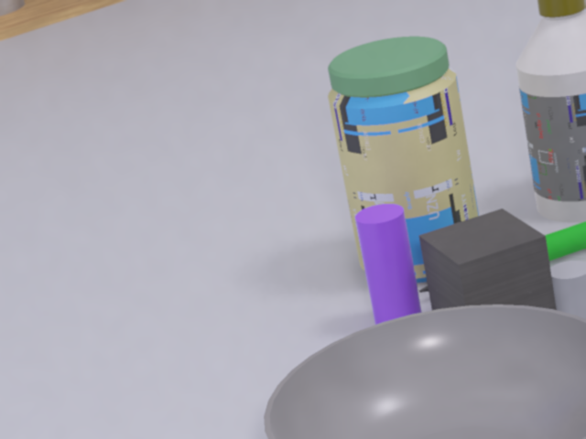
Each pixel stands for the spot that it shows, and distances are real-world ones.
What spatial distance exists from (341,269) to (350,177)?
0.260 ft

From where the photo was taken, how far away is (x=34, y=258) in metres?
1.25

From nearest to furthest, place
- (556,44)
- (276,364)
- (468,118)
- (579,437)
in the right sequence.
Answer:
1. (579,437)
2. (276,364)
3. (556,44)
4. (468,118)

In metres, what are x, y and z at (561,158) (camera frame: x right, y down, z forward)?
(0.173, -0.039, 1.110)

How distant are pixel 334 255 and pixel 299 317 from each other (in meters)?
0.09

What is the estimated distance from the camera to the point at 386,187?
1056 millimetres

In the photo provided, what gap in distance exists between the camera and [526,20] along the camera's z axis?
5.140 feet

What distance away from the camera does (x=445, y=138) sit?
105.2 centimetres

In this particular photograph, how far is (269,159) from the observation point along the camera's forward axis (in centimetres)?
135.0

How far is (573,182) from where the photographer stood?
1114mm

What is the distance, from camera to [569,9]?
1.09 m

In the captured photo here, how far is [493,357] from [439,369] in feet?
0.10

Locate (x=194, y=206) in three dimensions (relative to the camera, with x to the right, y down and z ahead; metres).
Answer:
(-0.073, -0.010, 1.286)

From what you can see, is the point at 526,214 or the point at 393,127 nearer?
the point at 393,127

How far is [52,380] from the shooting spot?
3.458ft

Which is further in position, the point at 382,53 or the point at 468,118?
the point at 468,118

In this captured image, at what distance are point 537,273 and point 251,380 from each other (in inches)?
6.94
